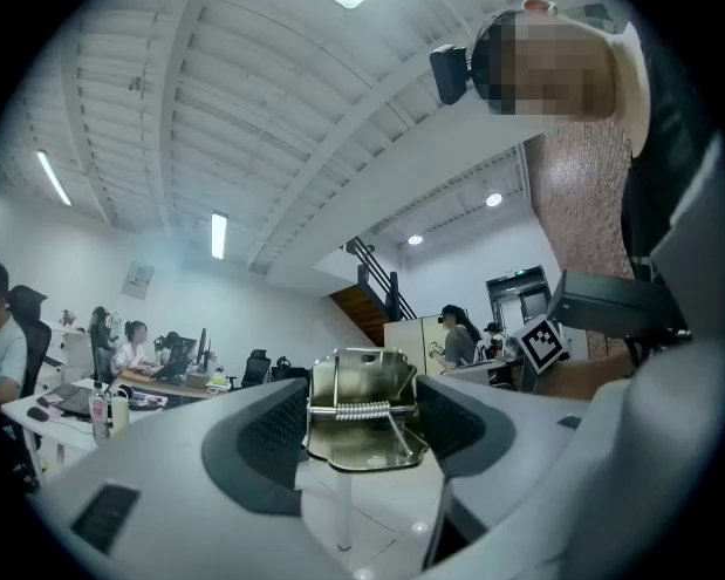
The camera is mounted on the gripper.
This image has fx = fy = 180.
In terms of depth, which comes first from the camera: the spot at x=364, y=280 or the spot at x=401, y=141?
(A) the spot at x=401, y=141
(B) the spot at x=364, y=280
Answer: (A)
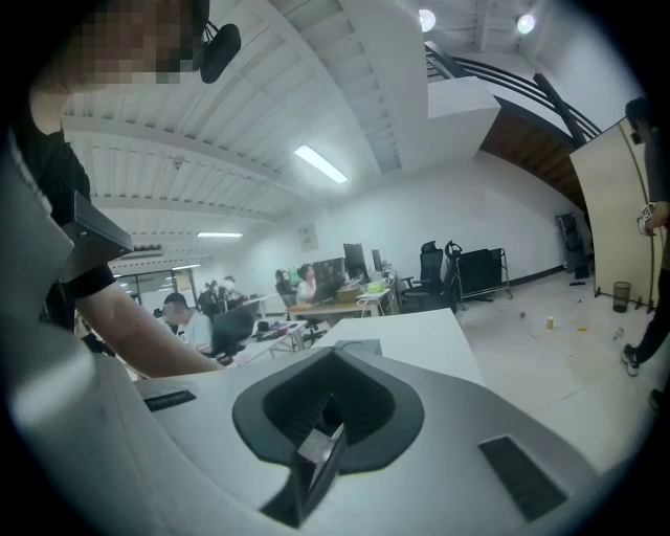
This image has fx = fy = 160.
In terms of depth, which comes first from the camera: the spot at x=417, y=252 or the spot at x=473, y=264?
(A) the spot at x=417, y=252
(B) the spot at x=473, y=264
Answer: (B)
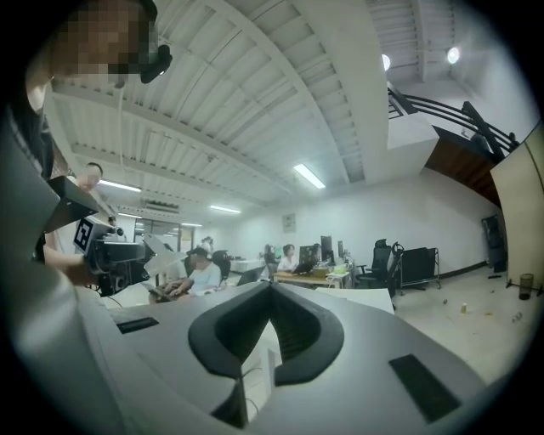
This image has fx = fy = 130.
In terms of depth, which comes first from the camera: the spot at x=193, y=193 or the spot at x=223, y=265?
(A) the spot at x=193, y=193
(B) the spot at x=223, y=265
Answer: (B)
